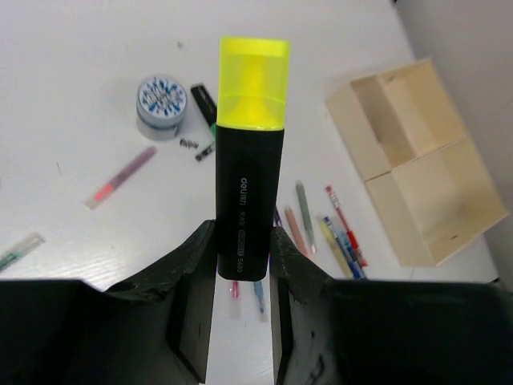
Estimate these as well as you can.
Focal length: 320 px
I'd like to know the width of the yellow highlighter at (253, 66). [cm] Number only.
2.5
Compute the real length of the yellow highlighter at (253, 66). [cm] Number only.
10.2
